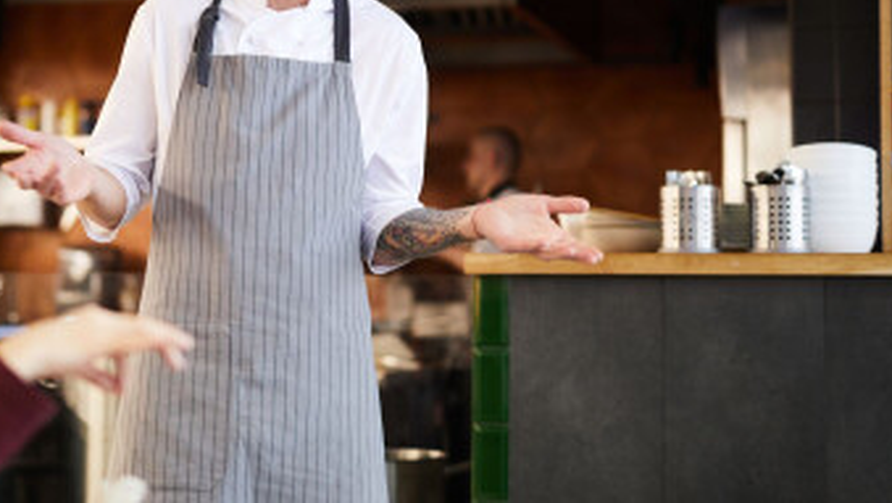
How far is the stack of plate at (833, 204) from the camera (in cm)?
367.6
